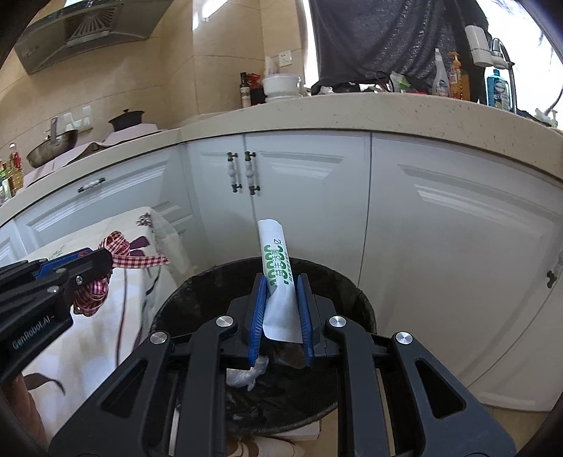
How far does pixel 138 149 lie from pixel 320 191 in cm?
66.9

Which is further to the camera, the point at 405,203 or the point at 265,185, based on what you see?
the point at 265,185

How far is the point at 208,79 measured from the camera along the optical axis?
0.799 metres

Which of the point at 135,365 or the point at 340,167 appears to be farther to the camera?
the point at 340,167

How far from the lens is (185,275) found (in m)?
0.555

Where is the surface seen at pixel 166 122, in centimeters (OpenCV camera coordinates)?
(-73.0, -65.5, 110.8)

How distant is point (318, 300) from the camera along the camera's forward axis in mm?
95

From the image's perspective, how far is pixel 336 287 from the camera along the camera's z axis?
286 millimetres

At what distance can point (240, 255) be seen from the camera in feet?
2.640

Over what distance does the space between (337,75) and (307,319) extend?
1058mm

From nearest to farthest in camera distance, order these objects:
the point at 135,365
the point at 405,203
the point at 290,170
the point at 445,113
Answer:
the point at 135,365, the point at 445,113, the point at 405,203, the point at 290,170

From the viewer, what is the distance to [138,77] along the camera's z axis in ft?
2.863

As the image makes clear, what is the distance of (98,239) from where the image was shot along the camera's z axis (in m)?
0.306

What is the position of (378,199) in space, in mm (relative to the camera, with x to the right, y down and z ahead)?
(171, -48, 358)

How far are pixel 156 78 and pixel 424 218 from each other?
5.033ft

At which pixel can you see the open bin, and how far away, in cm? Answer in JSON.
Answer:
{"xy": [352, 302], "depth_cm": 25.4}

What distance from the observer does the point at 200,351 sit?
60mm

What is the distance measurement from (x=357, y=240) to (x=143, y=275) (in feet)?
1.255
